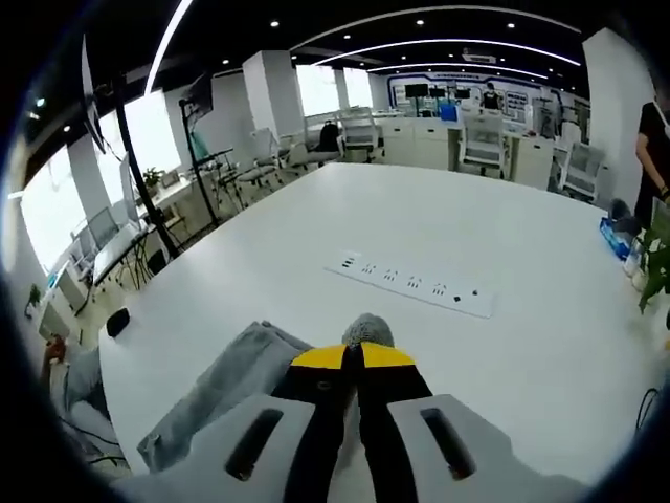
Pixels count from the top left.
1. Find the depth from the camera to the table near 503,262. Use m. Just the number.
0.332
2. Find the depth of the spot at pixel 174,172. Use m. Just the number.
2.144
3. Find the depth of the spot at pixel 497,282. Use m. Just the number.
0.299
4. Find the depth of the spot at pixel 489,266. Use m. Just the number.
0.331
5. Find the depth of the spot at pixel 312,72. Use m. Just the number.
4.397
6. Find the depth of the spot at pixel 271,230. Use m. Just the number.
0.557
